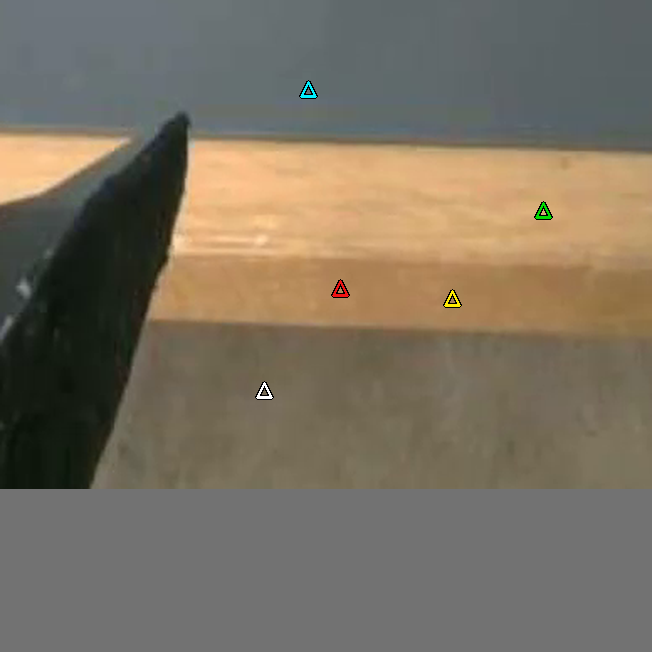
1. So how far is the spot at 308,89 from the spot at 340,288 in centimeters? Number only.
4.4
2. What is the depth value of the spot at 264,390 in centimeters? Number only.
106.3
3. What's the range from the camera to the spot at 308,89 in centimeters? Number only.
21.4
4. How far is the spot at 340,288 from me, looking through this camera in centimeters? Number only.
19.3
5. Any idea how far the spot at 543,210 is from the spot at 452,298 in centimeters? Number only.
2.6
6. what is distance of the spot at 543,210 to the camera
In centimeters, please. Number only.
18.8
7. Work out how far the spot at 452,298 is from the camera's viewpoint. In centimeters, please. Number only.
19.0
